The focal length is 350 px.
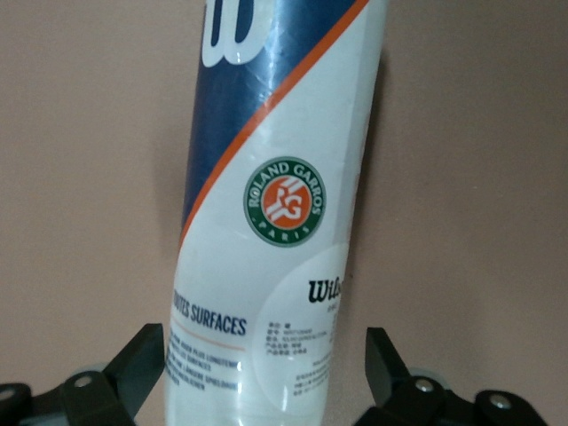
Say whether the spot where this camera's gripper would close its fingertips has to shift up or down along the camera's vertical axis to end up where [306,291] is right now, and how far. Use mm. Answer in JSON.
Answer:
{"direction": "up", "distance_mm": 37}

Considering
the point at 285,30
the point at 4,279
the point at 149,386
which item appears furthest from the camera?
the point at 4,279

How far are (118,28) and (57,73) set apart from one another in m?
0.044

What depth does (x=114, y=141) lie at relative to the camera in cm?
19.4

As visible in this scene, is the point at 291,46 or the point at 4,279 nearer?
the point at 291,46

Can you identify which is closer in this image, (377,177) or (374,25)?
(374,25)

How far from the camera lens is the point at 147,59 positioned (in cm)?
18.9

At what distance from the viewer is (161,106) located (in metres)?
0.191

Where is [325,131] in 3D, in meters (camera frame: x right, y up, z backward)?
(0.012, 0.027, -0.110)

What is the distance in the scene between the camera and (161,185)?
19.5cm

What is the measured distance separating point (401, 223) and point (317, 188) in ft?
0.306

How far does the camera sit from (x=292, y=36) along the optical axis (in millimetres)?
103

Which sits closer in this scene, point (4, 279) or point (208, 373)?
point (208, 373)

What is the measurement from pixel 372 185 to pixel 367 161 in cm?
1.4

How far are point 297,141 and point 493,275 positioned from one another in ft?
0.480

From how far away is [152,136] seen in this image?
0.632 ft

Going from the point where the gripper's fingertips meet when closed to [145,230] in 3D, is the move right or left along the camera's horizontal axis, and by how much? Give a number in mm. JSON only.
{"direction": "left", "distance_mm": 71}

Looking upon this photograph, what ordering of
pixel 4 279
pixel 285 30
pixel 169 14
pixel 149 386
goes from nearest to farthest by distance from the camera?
pixel 285 30 < pixel 149 386 < pixel 169 14 < pixel 4 279

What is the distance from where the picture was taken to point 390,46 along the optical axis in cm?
17.9

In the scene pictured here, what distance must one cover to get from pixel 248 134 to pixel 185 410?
0.099 m

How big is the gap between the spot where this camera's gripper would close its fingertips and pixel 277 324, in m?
0.056

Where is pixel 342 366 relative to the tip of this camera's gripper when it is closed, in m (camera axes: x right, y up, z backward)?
(0.042, -0.024, -0.033)

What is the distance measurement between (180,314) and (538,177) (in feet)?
0.621

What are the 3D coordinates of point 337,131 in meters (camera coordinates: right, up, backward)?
(0.017, 0.028, -0.111)

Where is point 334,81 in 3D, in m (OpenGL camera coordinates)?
(0.015, 0.043, -0.108)

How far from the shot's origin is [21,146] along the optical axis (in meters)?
0.198

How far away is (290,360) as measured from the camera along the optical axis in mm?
119
